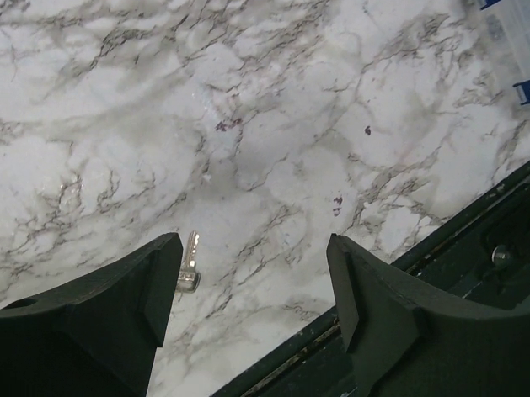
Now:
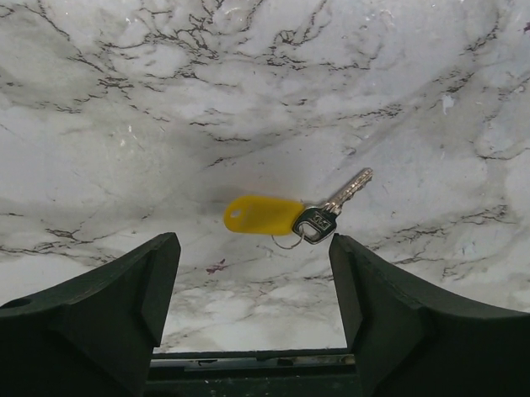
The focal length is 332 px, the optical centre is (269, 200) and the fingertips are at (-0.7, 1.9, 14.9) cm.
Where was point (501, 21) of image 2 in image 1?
[202, 133]
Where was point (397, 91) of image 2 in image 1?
[177, 187]
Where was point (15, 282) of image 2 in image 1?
out of view
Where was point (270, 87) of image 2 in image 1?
[109, 223]
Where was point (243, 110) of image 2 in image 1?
[103, 242]
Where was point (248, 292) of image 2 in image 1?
[177, 350]
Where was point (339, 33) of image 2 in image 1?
[128, 180]
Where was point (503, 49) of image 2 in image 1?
[213, 142]
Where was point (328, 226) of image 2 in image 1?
[194, 276]
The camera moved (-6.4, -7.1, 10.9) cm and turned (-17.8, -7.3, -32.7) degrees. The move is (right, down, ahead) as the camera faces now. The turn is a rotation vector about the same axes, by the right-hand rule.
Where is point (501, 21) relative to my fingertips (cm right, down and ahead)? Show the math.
In image 1: (202, 133)
Lens distortion: small
With the camera's turn undone = (202, 133) rotated by (17.8, 7.3, 32.7) degrees = (321, 4)
Parallax in x = 321 − 501 = -180 px
Pixels from centre = 321 − 269 = 52 px
Depth = (focal length × move right − pixels from centre × move ahead) / parallax = (332 × (-6.4) − 52 × 10.9) / (-180) = (-2124.8 − 566.8) / (-180) = -2691.6 / (-180) = 15.0 cm
Right of the camera ≈ 10.7 cm
Down from the camera ≈ -8.3 cm
Offset = (right, down, depth) − fingertips = (10.7, -8.3, 15.0) − (-0.7, 1.9, 14.9) = (11.4, -10.2, 0.1) cm
Would closing now pinch that exact spot? no
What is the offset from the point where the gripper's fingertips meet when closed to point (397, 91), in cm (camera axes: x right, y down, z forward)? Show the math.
In image 1: (177, 187)
Lens distortion: small
With the camera's turn undone = (177, 187) rotated by (17.8, 7.3, 32.7) degrees = (266, 46)
Parallax in x = 266 − 397 = -131 px
Pixels from centre = 266 − 269 = -3 px
Depth = (focal length × move right − pixels from centre × move ahead) / parallax = (332 × (-6.4) − (-3) × 10.9) / (-131) = (-2124.8 − (-32.7)) / (-131) = -2092.1 / (-131) = 16.0 cm
Right of the camera = (x − centre x) × depth / focal length = (397 − 269) × 16.0 / 332 = 6.2 cm
Down from the camera = (y − centre y) × depth / focal length = (91 − 200) × 16.0 / 332 = -5.3 cm
Offset = (right, down, depth) − fingertips = (6.2, -5.3, 16.0) − (-0.7, 1.9, 14.9) = (6.9, -7.2, 1.1) cm
Would closing now pinch that exact spot? no
